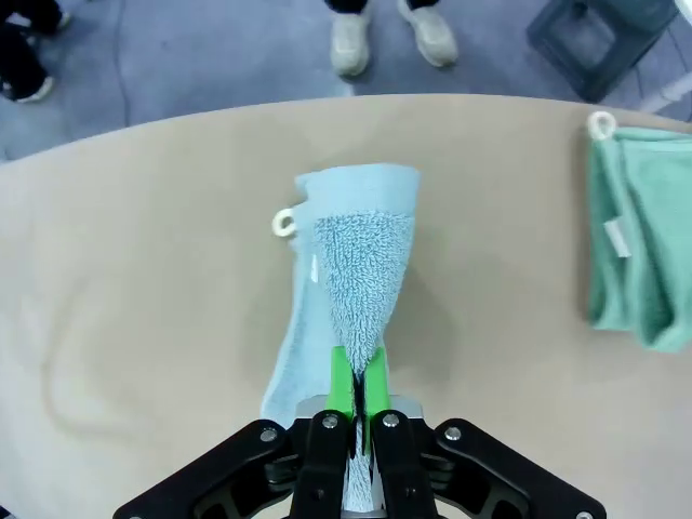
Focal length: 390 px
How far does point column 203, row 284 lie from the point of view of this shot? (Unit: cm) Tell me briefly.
Relative to the camera, point column 203, row 284 sits at a depth of 32.1cm.
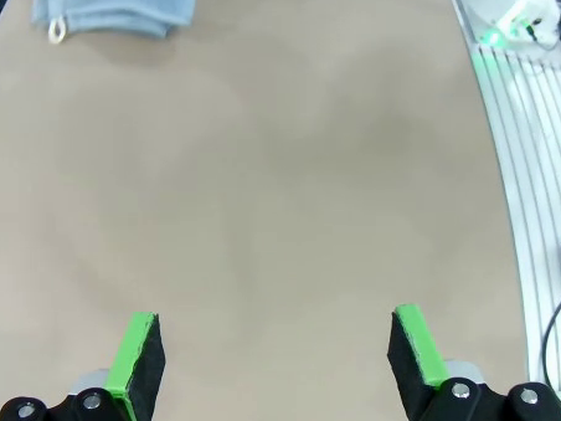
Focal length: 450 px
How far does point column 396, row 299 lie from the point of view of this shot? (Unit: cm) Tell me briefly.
Relative to the camera, point column 396, row 299 sits at a depth of 38.8cm.
